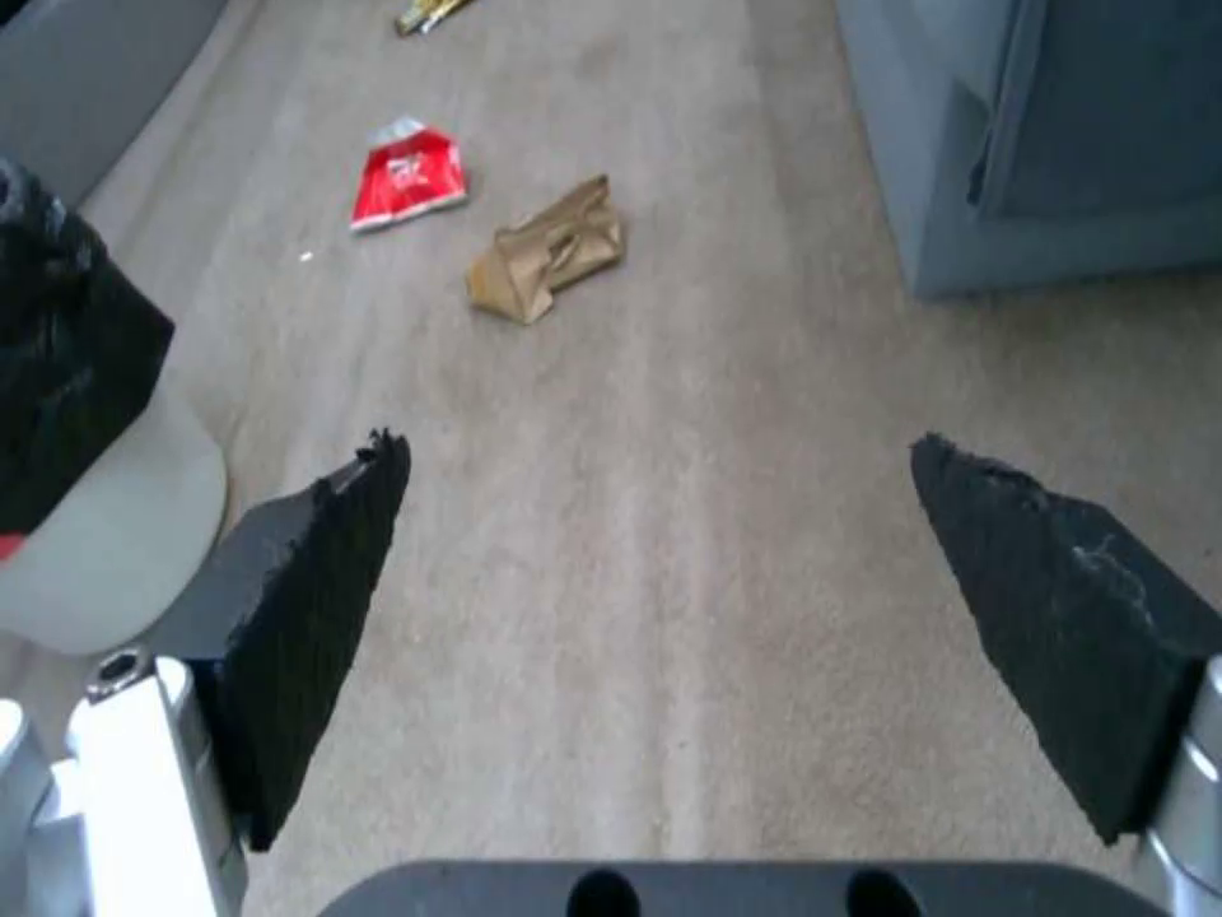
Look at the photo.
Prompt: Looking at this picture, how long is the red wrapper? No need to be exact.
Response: 147 mm

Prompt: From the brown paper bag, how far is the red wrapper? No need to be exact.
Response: 259 mm

